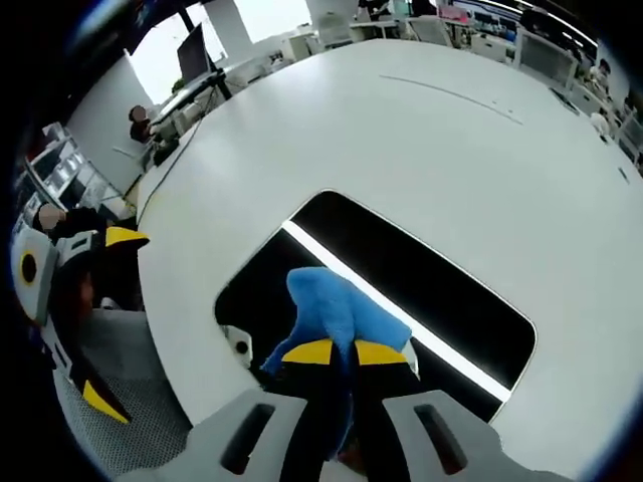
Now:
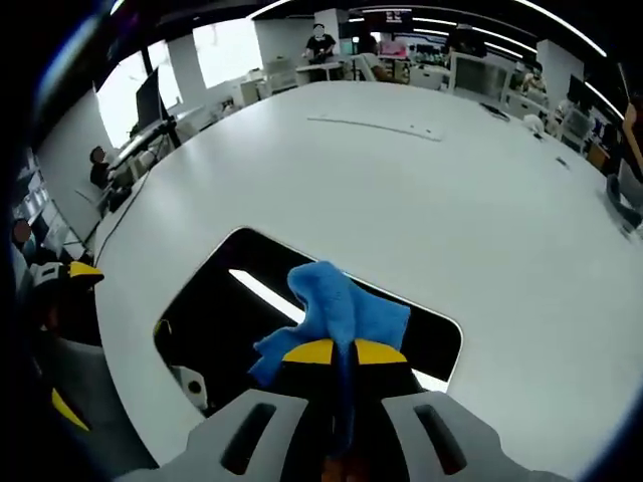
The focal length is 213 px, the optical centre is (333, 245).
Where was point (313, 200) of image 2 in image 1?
[405, 166]
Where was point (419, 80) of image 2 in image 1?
[481, 49]
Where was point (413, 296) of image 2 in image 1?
[501, 288]
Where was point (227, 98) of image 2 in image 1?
[276, 52]
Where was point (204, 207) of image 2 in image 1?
[273, 161]
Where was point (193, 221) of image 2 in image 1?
[261, 175]
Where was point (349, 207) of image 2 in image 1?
[443, 180]
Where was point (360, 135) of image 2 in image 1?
[441, 100]
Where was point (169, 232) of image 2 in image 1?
[231, 187]
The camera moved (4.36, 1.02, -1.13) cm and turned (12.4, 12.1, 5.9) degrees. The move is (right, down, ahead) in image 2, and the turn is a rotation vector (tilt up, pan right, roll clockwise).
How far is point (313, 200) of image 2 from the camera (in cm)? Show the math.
Match in image 1: (405, 166)
Lens distortion: too large to triangulate
Depth by eye ≈ 22.9 cm
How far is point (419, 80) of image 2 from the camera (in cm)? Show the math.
Match in image 1: (481, 49)
Lens distortion: too large to triangulate
Depth by eye ≈ 176.4 cm
